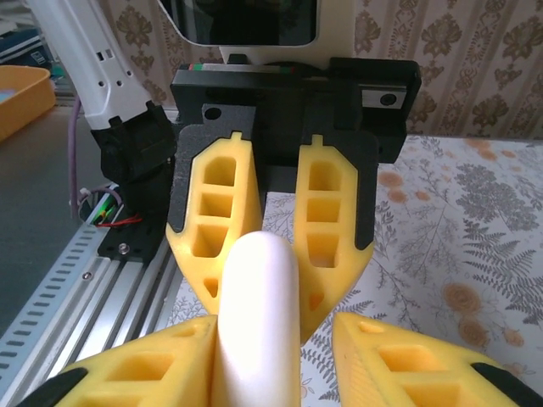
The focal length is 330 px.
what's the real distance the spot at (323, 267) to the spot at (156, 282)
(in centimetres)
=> approx. 33.0 centimetres
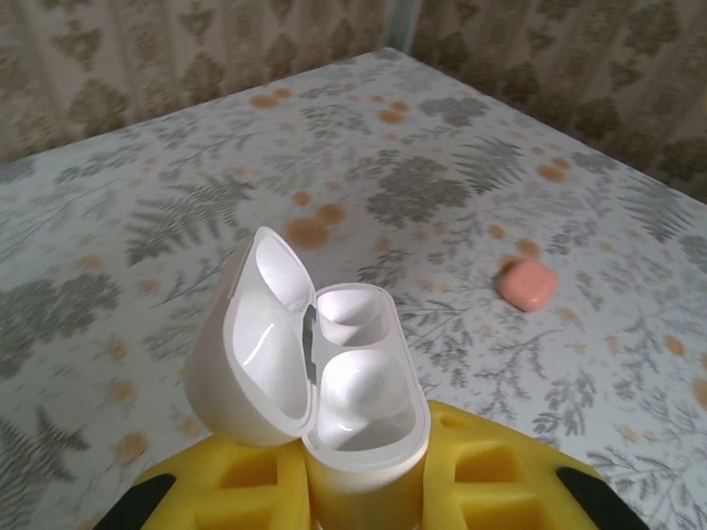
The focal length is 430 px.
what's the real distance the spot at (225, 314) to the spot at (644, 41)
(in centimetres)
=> approx. 76.1 centimetres
